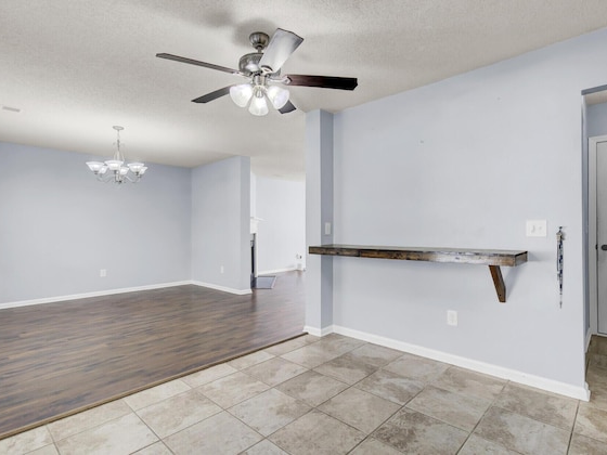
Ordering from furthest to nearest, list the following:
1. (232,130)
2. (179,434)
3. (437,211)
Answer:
(232,130) > (437,211) > (179,434)

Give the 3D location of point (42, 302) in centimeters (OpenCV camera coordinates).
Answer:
(-393, 114, 505)

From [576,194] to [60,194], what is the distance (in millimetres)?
6354

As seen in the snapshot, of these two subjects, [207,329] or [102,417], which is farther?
[207,329]

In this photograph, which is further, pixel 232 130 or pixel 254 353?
pixel 232 130

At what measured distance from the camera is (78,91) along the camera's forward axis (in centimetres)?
298

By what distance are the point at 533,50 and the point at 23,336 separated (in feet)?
17.6

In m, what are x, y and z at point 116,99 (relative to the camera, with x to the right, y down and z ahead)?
(-1.76, -1.21, 3.16)

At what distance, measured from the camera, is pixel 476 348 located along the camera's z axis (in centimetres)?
266

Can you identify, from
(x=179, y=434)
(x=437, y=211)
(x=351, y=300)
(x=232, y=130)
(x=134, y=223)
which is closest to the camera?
(x=179, y=434)

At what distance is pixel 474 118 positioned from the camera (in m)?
2.69

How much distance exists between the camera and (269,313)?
177 inches

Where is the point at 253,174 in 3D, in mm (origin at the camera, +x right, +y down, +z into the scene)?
(-1167, -1216, 7774)

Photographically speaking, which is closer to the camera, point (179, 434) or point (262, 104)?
point (179, 434)

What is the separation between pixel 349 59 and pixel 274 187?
6120mm

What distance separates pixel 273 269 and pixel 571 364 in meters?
6.73

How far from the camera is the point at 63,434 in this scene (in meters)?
1.87

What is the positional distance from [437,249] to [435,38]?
1503 millimetres

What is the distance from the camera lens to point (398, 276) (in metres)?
3.11

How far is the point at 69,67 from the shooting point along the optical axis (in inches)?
100

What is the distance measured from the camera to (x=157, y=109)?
11.3ft

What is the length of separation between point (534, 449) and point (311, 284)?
7.28 ft

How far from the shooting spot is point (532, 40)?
2.24m
